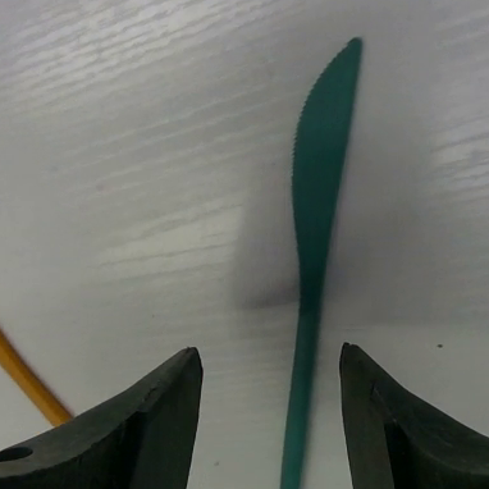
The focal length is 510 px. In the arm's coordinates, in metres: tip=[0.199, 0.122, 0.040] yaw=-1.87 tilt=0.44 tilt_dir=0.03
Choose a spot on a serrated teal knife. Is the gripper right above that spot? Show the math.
Serrated teal knife: pixel (324, 127)
Going straight down, the gripper lands at: (282, 320)
Error right in the picture ≈ 0.013 m
Error up in the picture ≈ 0.063 m
Picture right, in the arm's axes = (cos(yaw), sin(yaw)) = (cos(-1.87), sin(-1.87)) = (-0.295, -0.956)
Picture up, in the arm's axes = (-sin(yaw), cos(yaw)) = (0.956, -0.295)
Move = error right * picture right + error up * picture up = 0.013 * (-0.295, -0.956) + 0.063 * (0.956, -0.295) = (0.056, -0.031) m
Goal = tip + move = (0.199, 0.122) + (0.056, -0.031) = (0.255, 0.091) m
Distance to move = sqrt(0.056^2 + (-0.031)^2) = 0.064 m
Lined up (within 0.02 m)? 0.064 >= 0.02, so no
